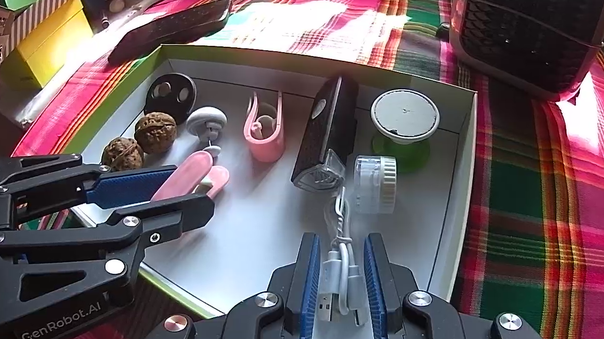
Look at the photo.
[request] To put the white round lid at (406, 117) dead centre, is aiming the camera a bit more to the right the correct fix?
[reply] Yes.
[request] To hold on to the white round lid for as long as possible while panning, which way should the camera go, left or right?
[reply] Right.
